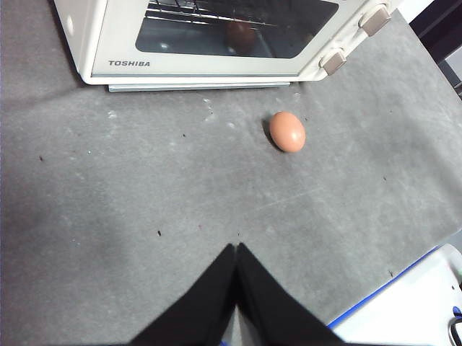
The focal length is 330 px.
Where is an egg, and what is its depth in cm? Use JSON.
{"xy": [287, 133], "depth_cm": 43.8}
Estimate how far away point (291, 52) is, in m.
0.43
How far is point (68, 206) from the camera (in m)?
0.29
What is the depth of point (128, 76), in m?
0.34
